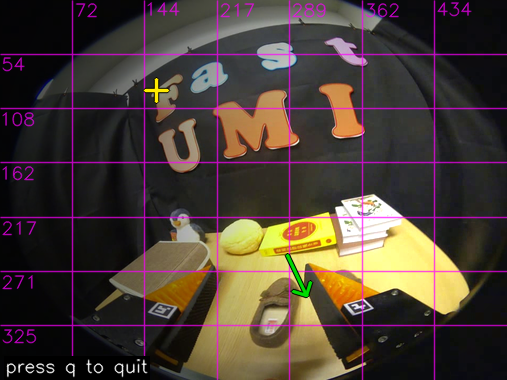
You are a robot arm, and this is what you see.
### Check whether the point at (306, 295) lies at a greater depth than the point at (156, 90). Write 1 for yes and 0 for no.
0

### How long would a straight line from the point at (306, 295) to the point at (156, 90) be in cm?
139.5 centimetres

